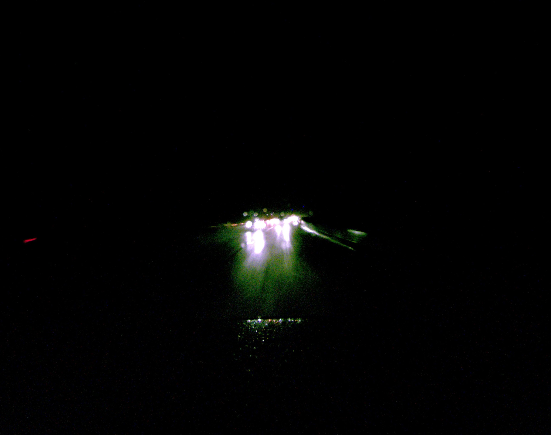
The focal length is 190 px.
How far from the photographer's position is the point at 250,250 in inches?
399

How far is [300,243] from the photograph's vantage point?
11499mm

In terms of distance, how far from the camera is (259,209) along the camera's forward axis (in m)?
5.54

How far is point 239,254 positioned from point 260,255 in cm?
116

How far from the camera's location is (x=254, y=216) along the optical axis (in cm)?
539

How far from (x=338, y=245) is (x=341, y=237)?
0.46 meters

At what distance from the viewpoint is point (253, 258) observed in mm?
7933

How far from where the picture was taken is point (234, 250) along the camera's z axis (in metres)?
10.3

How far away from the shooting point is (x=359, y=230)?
9.50 meters

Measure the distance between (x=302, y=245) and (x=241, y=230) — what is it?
56.4 feet

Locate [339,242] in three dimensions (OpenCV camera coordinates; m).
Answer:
(3.43, 1.25, 10.50)

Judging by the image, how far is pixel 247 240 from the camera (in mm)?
15373

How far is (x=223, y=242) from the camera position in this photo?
46.9ft

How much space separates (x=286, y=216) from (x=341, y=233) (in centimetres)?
3553

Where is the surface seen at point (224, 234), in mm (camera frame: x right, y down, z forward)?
(-6080, 1677, 22515)

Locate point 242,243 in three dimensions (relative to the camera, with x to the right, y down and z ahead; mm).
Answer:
(-2261, 1609, 12851)

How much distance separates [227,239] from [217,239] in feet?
4.05
